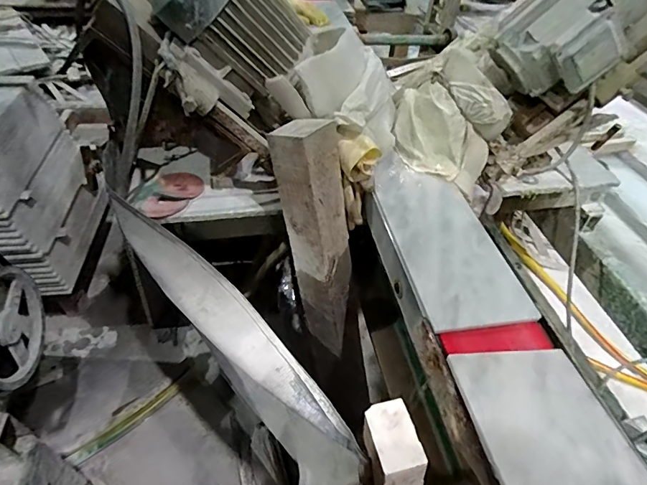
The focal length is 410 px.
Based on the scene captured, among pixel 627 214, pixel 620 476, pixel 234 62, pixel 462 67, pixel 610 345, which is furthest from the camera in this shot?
pixel 627 214

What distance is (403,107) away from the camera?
802 millimetres

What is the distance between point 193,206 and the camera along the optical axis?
754 millimetres

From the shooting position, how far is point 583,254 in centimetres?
107.4

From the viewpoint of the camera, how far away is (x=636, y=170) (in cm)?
220.0

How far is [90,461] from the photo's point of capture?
1022 mm

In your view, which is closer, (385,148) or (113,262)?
(385,148)

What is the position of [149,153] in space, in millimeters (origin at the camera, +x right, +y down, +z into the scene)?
(-359, -182, 853)

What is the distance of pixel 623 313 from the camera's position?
0.99m

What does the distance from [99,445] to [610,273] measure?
1348 millimetres

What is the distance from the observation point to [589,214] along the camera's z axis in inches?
42.03

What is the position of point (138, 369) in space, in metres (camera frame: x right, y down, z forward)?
(-0.536, 0.367, 1.203)

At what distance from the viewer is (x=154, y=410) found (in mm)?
1125

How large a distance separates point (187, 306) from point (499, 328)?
1.570 feet

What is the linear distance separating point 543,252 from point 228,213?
150.1 cm

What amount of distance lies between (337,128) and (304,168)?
0.10m

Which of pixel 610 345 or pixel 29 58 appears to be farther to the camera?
pixel 29 58

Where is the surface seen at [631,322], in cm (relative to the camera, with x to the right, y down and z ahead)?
(73.1, 19.0, 97.6)

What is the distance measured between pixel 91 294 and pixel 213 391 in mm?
517

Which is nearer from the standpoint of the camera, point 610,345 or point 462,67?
point 462,67

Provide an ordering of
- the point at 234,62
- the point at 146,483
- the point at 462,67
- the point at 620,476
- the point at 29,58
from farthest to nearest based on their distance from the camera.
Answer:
the point at 29,58 > the point at 146,483 > the point at 462,67 > the point at 234,62 > the point at 620,476

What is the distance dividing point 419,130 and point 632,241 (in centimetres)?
158.5

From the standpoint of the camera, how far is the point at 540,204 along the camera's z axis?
1055 mm
